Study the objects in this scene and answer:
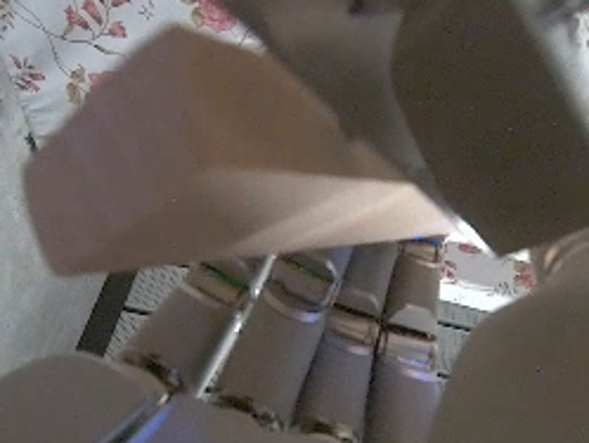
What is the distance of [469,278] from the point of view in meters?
0.843

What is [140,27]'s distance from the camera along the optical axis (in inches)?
28.48

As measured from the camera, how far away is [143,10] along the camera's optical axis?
708 mm

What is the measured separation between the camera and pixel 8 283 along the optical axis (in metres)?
1.132

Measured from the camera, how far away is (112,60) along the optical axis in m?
0.765

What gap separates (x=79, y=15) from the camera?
2.405 ft

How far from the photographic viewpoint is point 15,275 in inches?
45.57

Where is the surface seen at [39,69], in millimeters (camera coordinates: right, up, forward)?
(-342, 181, 802)

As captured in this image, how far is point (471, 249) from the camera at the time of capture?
2.779 feet

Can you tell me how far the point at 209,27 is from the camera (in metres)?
0.702
